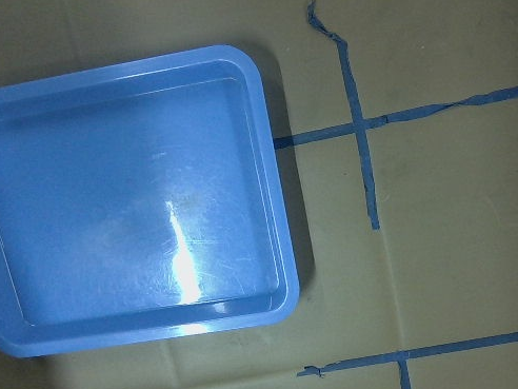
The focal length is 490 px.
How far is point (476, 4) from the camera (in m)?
0.439
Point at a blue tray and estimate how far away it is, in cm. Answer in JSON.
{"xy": [138, 229], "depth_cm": 50.3}
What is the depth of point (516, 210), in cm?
47.5
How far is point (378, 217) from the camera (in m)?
0.485
